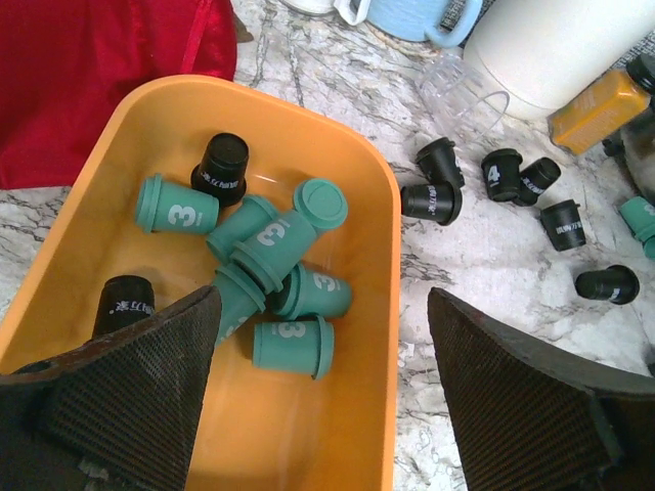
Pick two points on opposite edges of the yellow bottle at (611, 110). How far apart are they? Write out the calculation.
Physical span: about 5.4 cm
Endpoints: (592, 83), (622, 125)
Span in the image = sqrt((622 - 592)^2 + (125 - 83)^2) = 52 px
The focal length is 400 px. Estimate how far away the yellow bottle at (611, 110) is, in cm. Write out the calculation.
Depth = focal length * physical span / span in the image = 400 * 5.4 / 52 = 41.5 cm
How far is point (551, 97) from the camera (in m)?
0.422
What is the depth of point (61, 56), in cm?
23.6
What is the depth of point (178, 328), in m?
0.109
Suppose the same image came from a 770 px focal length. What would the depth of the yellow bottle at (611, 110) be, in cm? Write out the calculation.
Depth = focal length * physical span / span in the image = 770 * 5.4 / 52 = 80.0 cm
